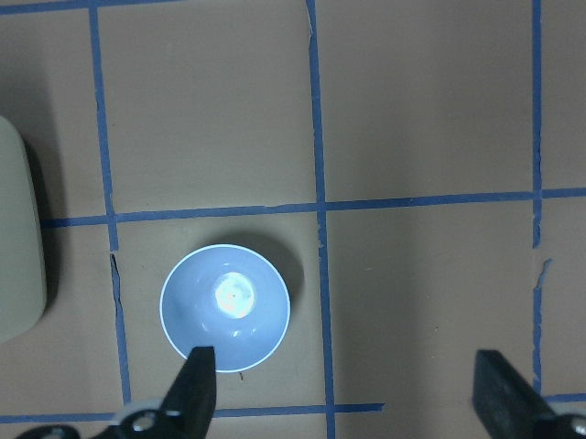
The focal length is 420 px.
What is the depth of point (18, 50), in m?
0.47
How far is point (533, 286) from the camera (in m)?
0.48
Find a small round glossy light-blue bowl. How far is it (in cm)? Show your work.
Position in the image: (224, 296)
Opposite edges: (166, 281), (285, 331)
Size in pixels = √((285 - 166)² + (331 - 281)²) = 129 px
Actual size ≈ 13.6 cm
Depth = focal length × actual size / size in pixels = 420 × 13.6 / 129 = 44.3 cm
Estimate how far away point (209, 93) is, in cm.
47.1
